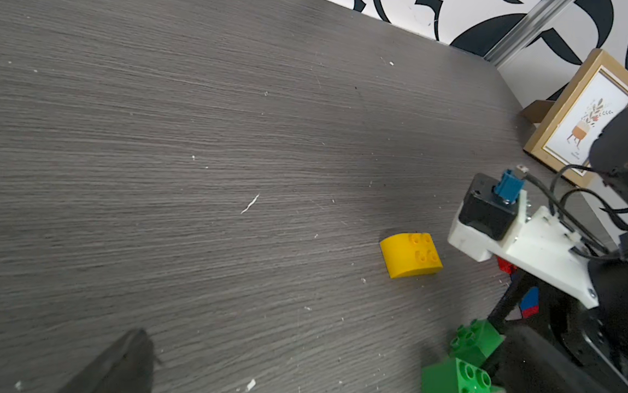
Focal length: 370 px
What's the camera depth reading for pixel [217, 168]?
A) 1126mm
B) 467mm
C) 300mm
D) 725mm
C
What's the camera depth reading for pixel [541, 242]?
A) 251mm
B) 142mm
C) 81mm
A
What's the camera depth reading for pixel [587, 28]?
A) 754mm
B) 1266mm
A
